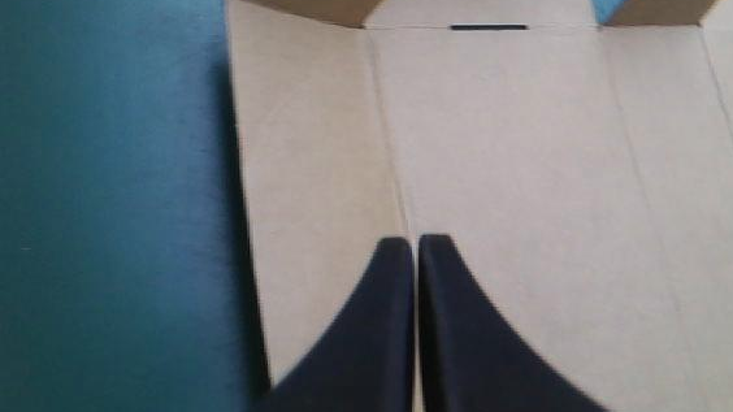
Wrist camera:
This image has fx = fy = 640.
* **the box located at (625, 173) distance (gripper tips) (cm):** 34.5
